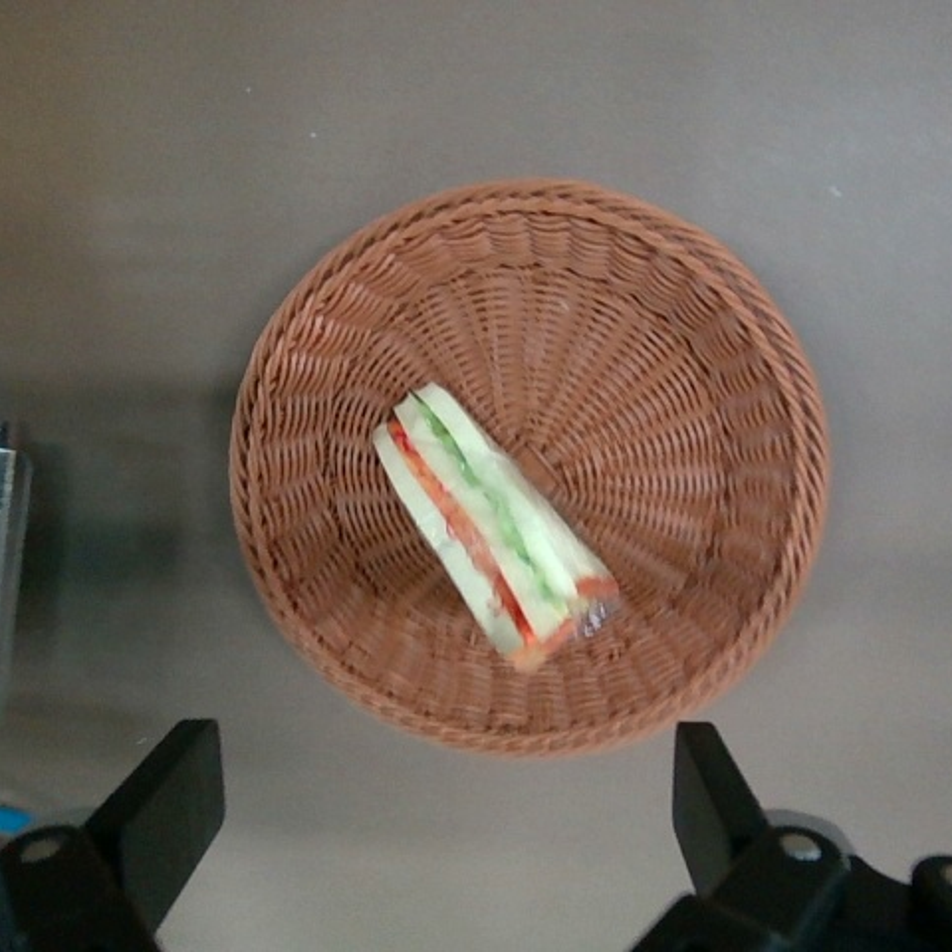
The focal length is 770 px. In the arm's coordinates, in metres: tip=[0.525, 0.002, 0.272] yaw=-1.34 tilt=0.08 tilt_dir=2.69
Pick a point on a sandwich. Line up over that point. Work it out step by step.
Sandwich: pixel (492, 524)
Spot straight below the gripper: (501, 510)
Error right in the picture ~ -0.003 m
Error up in the picture ~ -0.005 m
Picture right, in the arm's axes = (cos(yaw), sin(yaw)) = (cos(-1.34), sin(-1.34)) = (0.229, -0.973)
Picture up, in the arm's axes = (-sin(yaw), cos(yaw)) = (0.973, 0.229)
Move = error right * picture right + error up * picture up = -0.003 * (0.229, -0.973) + (-0.005) * (0.973, 0.229) = (-0.006, 0.002) m
Goal = tip + move = (0.525, 0.002) + (-0.006, 0.002) = (0.519, 0.004) m
Length of the move = sqrt((-0.006)**2 + 0.002**2) = 0.006 m
Lined up already (within 0.02 m)? 0.006 < 0.02, so yes
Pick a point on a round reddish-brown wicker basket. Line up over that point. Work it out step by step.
Round reddish-brown wicker basket: pixel (705, 397)
Spot straight below the gripper: (501, 510)
Error right in the picture ~ 0.104 m
Error up in the picture ~ 0.041 m
Picture right, in the arm's axes = (cos(yaw), sin(yaw)) = (cos(-1.34), sin(-1.34)) = (0.229, -0.973)
Picture up, in the arm's axes = (-sin(yaw), cos(yaw)) = (0.973, 0.229)
Move = error right * picture right + error up * picture up = 0.104 * (0.229, -0.973) + 0.041 * (0.973, 0.229) = (0.064, -0.092) m
Goal = tip + move = (0.525, 0.002) + (0.064, -0.092) = (0.589, -0.090) m
Length of the move = sqrt(0.064**2 + (-0.092)**2) = 0.112 m
Lined up already (within 0.02 m)? 0.112 >= 0.02, so no
